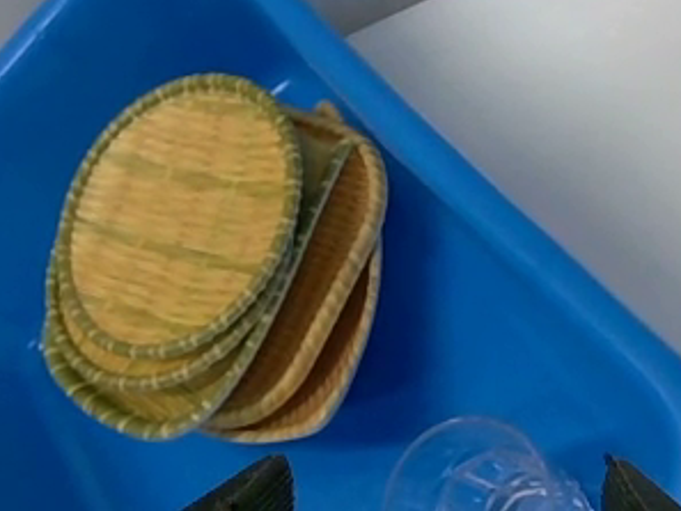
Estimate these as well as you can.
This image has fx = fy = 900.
Query: What depth does the camera see pixel (390, 409) at?
Result: 0.527 m.
Query: Depth-wise, pixel (218, 418) or the cup at (494, 509): which comes first?
Result: The cup at (494, 509).
Query: From this vantage point, how far off is pixel (51, 337)?
Result: 0.589 m.
Query: Estimate the distance that separates the cup at (494, 509) and pixel (480, 486).
Result: 0.014 m.
